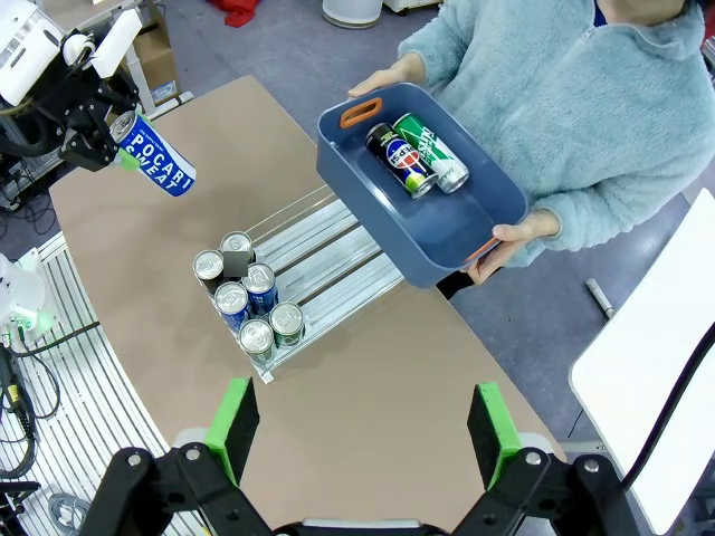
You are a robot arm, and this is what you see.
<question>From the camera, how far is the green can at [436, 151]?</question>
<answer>22.5 in</answer>
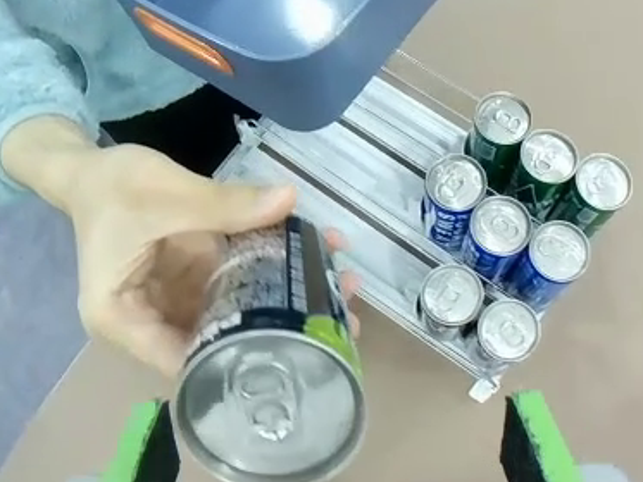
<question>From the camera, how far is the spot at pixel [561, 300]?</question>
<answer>24.0 in</answer>
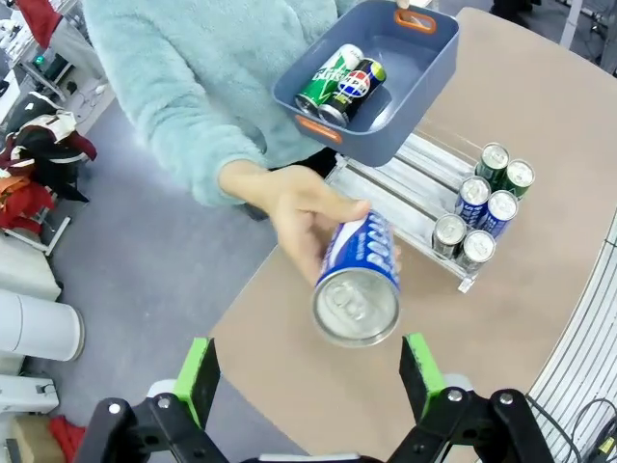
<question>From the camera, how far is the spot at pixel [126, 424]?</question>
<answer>3.2 in</answer>
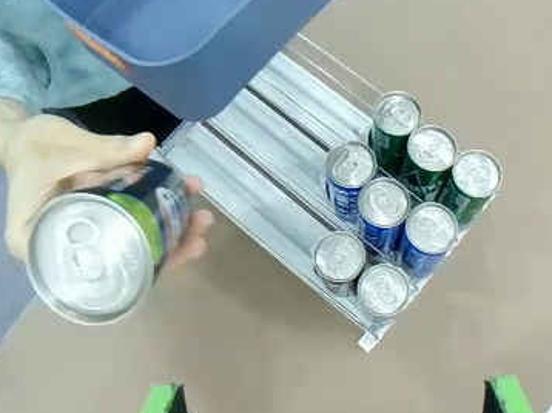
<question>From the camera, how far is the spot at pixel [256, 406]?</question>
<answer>24.9 in</answer>
